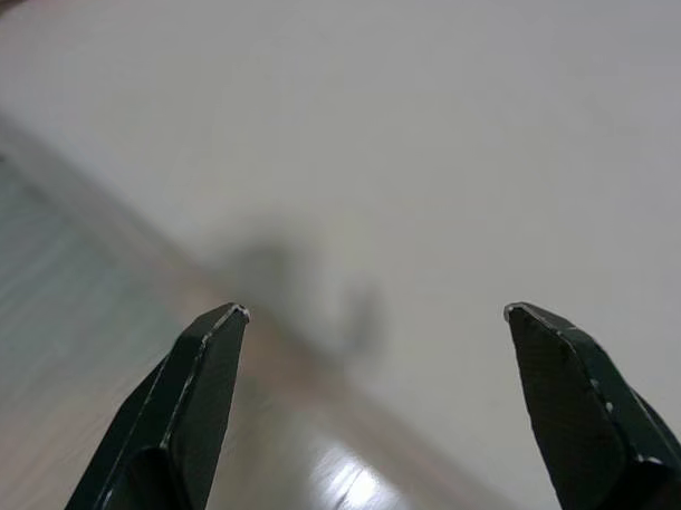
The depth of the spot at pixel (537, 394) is 0.09 metres.
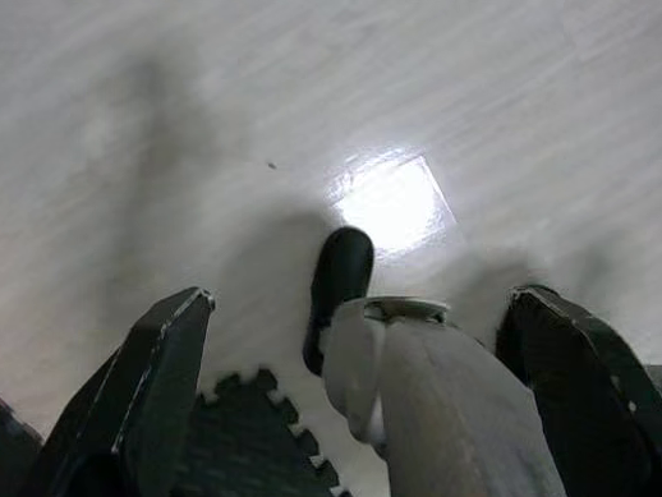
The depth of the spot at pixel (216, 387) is 0.67 metres.
